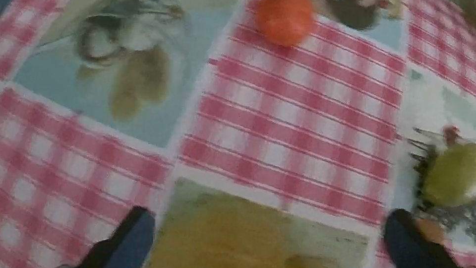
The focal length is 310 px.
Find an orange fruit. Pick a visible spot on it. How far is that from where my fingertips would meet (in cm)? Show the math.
Where the fingertips would meet: at (266, 202), depth ≈ 13.1 cm
Orange fruit: at (284, 15), depth ≈ 16.5 cm
Forward = object depth − fingertip depth = 16.5 − 13.1 = 3.4 cm
Right of the fingertips ≈ 1.1 cm
Down from the fingertips ≈ -9.6 cm
Total distance = √(forward² + right² + down²) = √(3.4² + 1.1² + (-9.6)²) = 10.2 cm
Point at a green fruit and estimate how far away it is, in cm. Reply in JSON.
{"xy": [458, 176], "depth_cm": 15.5}
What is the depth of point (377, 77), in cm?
19.9
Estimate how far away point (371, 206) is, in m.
0.168
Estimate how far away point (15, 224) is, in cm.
11.5
